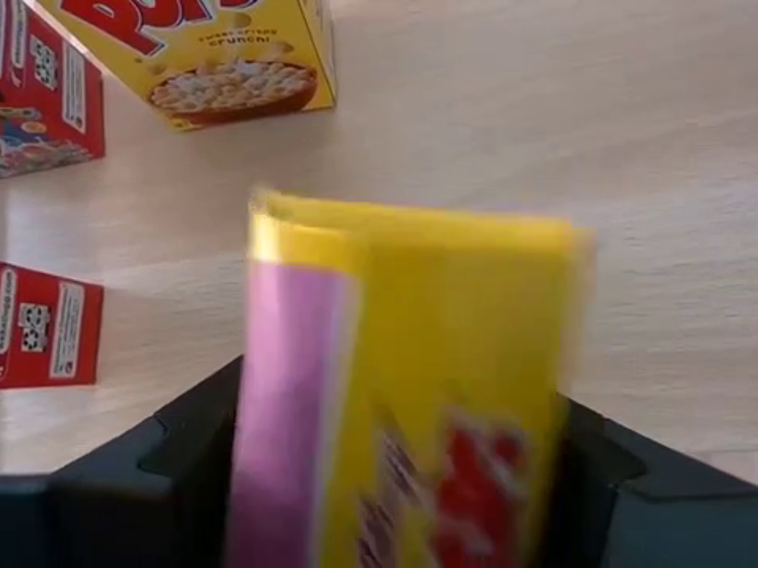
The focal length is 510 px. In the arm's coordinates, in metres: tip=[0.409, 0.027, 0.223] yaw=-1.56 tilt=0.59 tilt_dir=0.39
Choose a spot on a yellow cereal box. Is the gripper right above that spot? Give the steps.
Yellow cereal box: pixel (422, 393)
Where the gripper would land: (369, 378)
Error right in the image ≈ 0.014 m
Error up in the image ≈ -0.002 m
Image right, in the arm's axes = (cos(yaw), sin(yaw)) = (cos(-1.56), sin(-1.56)) = (0.011, -1.000)
Image up, in the arm's axes = (-sin(yaw), cos(yaw)) = (1.000, 0.011)
Move = error right × image right + error up × image up = 0.014 × (0.011, -1.000) + (-0.002) × (1.000, 0.011) = (-0.002, -0.014) m
New position = tip + move = (0.409, 0.027) + (-0.002, -0.014) = (0.407, 0.013) m
Length of the move = √((-0.002)² + (-0.014)²) = 0.014 m
Lined up (within 0.02 m)? 0.014 < 0.02, so yes
